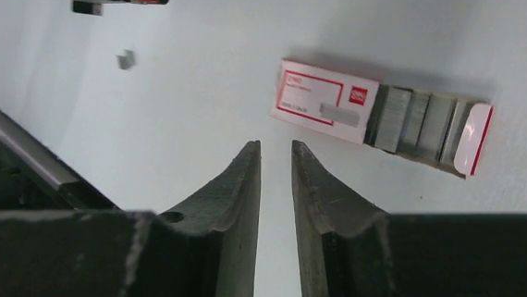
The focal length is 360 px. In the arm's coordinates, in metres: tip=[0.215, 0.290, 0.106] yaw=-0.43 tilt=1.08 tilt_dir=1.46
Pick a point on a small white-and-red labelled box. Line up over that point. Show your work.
Small white-and-red labelled box: at (328, 105)
Where the gripper would land: (348, 148)
Error right in the picture ≈ -0.007 m
Error up in the picture ≈ 0.027 m
Picture right, in the arm's axes = (cos(yaw), sin(yaw)) = (cos(-0.43), sin(-0.43)) = (0.909, -0.417)
Picture up, in the arm's axes = (-sin(yaw), cos(yaw)) = (0.417, 0.909)
Move = error right × picture right + error up × picture up = -0.007 × (0.909, -0.417) + 0.027 × (0.417, 0.909) = (0.005, 0.027) m
Target = tip + move = (0.215, 0.290) + (0.005, 0.027) = (0.220, 0.317) m
Length of the move = √(0.005² + 0.027²) = 0.027 m
Lined up to begin with (within 0.02 m)? 0.027 ≥ 0.02, so no
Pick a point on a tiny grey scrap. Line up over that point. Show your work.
Tiny grey scrap: at (124, 58)
Where the gripper would land: (348, 148)
Error right in the picture ≈ -0.204 m
Error up in the picture ≈ 0.082 m
Picture right, in the arm's axes = (cos(yaw), sin(yaw)) = (cos(-0.43), sin(-0.43)) = (0.909, -0.417)
Picture up, in the arm's axes = (-sin(yaw), cos(yaw)) = (0.417, 0.909)
Move = error right × picture right + error up × picture up = -0.204 × (0.909, -0.417) + 0.082 × (0.417, 0.909) = (-0.151, 0.160) m
Target = tip + move = (0.215, 0.290) + (-0.151, 0.160) = (0.064, 0.450) m
Length of the move = √((-0.151)² + 0.160²) = 0.220 m
Lined up to begin with (within 0.02 m)? 0.220 ≥ 0.02, so no
